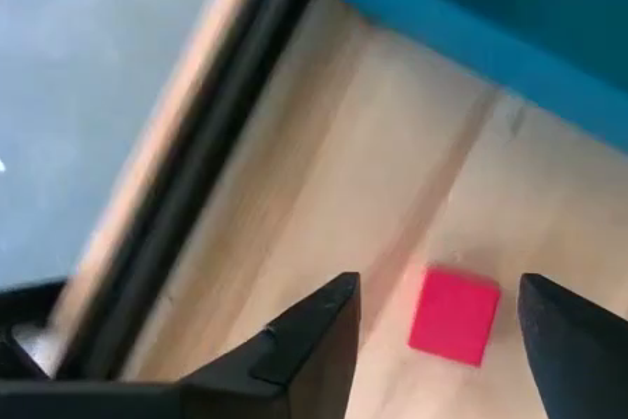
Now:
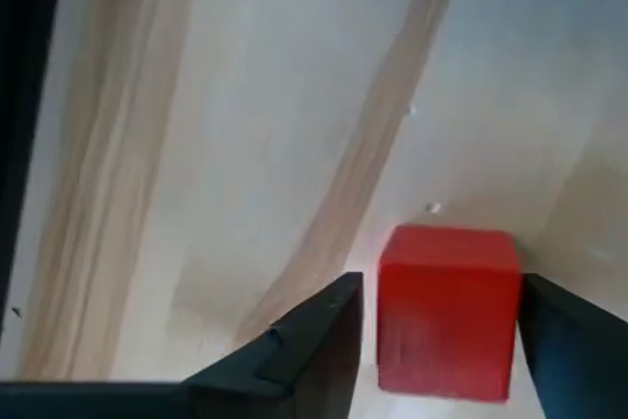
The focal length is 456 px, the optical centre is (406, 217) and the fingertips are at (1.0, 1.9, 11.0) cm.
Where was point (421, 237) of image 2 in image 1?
[449, 268]
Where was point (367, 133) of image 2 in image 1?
[422, 207]
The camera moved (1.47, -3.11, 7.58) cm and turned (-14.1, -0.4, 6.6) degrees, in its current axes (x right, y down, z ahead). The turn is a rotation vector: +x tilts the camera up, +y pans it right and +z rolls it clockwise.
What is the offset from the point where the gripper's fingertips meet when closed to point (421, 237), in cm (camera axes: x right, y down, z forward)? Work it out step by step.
Same point in image 1: (449, 268)
Lens distortion: small
Without the rotation = (449, 268) rotated by (14.1, 0.4, -6.6) degrees = (452, 150)
Disparity in y = 150 − 237 = -87 px
Pixels from centre = 150 − 217 = -67 px
Depth = (focal length × move down − pixels from centre × move ahead) ÷ disparity = (456 × (-3.11) − (-67) × 7.58) ÷ (-87) = (-1418.16 − (-507.86)) ÷ (-87) = -910.3 ÷ (-87) = 10.5 cm
Right of the camera = (x − centre x) × depth ÷ focal length = (421 − 406) × 10.5 ÷ 456 = 0.3 cm
Down from the camera = (y − centre y) × depth ÷ focal length = (237 − 217) × 10.5 ÷ 456 = 0.5 cm
Offset = (right, down, depth) − fingertips = (0.3, 0.5, 10.5) − (1.0, 1.9, 11.0) = (-0.7, -1.4, -0.5) cm
Between the fingers? maybe
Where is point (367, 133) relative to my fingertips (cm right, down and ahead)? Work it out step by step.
Same point in image 1: (422, 207)
Lens distortion: small
Without the rotation = (422, 207) rotated by (14.1, 0.4, -6.6) degrees = (418, 90)
Disparity in x = 418 − 367 = 51 px
Pixels from centre = 418 − 406 = 12 px
Depth = (focal length × move right − pixels from centre × move ahead) ÷ disparity = (456 × 1.47 − 12 × 7.58) ÷ 51 = (670.32 − 90.96) ÷ 51 = 579.36 ÷ 51 = 11.4 cm
Right of the camera = (x − centre x) × depth ÷ focal length = (367 − 406) × 11.4 ÷ 456 = -1.0 cm
Down from the camera = (y − centre y) × depth ÷ focal length = (133 − 217) × 11.4 ÷ 456 = -2.1 cm
Offset = (right, down, depth) − fingertips = (-1.0, -2.1, 11.4) − (1.0, 1.9, 11.0) = (-2.0, -4.0, 0.4) cm
Between the fingers? no
